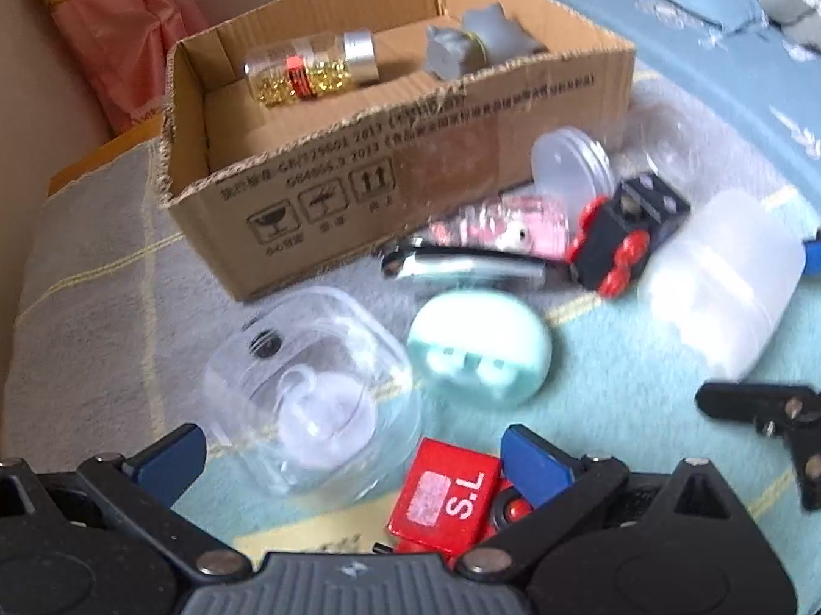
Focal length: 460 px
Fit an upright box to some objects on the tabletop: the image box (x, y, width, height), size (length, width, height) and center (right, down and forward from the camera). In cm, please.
- mint green round case: [407, 289, 144, 118]; [5.7, 4.4, 2.2]; [2.9, 1.8, 18.6] cm

